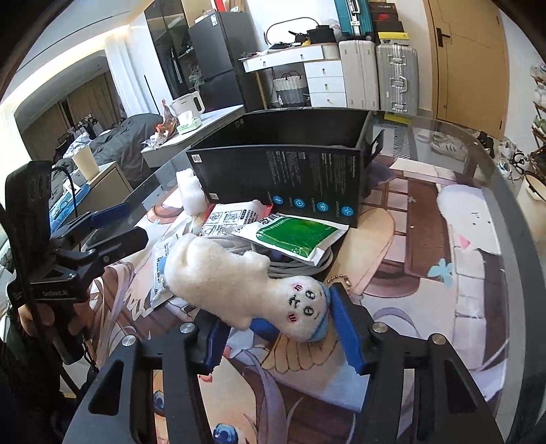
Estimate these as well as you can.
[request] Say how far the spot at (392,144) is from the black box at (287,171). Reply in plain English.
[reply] About 24.4 centimeters apart.
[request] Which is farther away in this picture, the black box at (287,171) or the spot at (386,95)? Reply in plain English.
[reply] The spot at (386,95) sits farther back.
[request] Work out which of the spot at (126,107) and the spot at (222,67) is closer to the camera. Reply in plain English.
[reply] That's the spot at (222,67).
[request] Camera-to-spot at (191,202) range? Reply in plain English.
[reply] The camera is 20.6 centimeters from the spot at (191,202).
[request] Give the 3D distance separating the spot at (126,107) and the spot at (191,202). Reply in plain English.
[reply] Somewhere around 372.6 centimeters.
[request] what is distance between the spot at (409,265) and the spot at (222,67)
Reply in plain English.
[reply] I get 247.4 centimeters.
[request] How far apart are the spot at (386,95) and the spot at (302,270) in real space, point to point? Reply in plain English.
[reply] Around 184.5 centimeters, point to point.
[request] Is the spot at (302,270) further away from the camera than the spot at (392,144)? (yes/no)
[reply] No.
